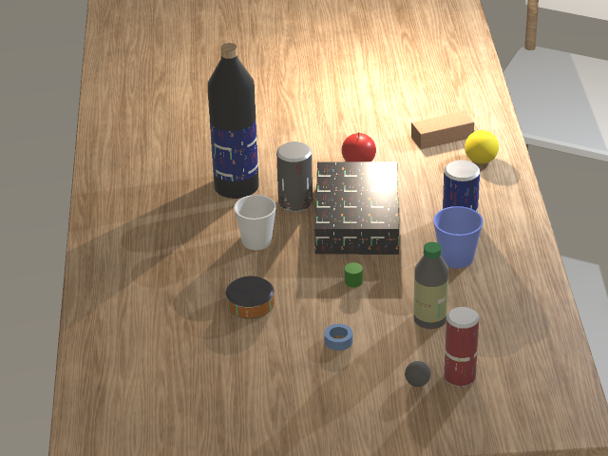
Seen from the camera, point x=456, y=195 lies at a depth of 302 centimetres.
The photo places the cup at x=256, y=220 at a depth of 299 centimetres.
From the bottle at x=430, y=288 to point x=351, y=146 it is 51 centimetres.
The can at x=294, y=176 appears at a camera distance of 308 centimetres.
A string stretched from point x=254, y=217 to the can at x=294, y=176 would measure 11 centimetres.
